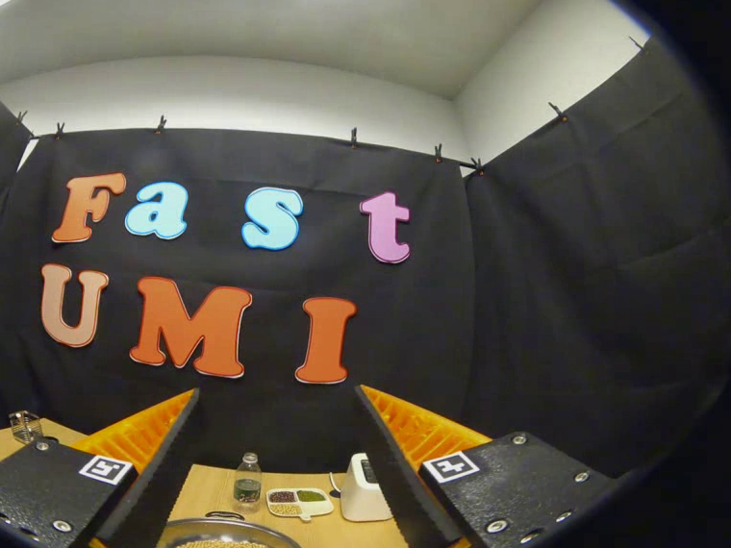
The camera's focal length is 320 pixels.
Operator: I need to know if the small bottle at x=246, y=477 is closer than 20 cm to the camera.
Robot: no
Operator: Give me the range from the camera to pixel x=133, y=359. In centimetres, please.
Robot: Estimated at 69.2 cm.
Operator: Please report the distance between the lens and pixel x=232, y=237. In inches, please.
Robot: Roughly 33.8 in.
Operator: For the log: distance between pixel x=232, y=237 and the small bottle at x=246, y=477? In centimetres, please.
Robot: Just about 72.2 cm.
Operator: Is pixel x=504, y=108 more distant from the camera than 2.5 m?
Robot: no
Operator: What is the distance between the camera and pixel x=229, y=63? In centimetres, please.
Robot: It's 152.7 cm away.
